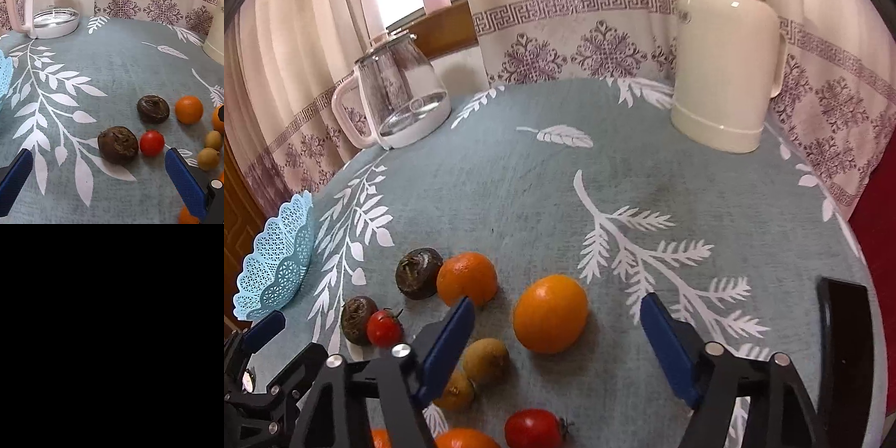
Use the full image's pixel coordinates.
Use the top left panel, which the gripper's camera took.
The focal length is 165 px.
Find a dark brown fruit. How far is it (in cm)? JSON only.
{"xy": [117, 144], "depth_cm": 15.4}
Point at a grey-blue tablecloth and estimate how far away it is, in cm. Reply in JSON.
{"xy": [112, 62], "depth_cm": 29.0}
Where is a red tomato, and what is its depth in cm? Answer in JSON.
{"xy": [152, 143], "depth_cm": 15.7}
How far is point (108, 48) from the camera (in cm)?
32.8
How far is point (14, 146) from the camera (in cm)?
16.7
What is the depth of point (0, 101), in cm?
13.7
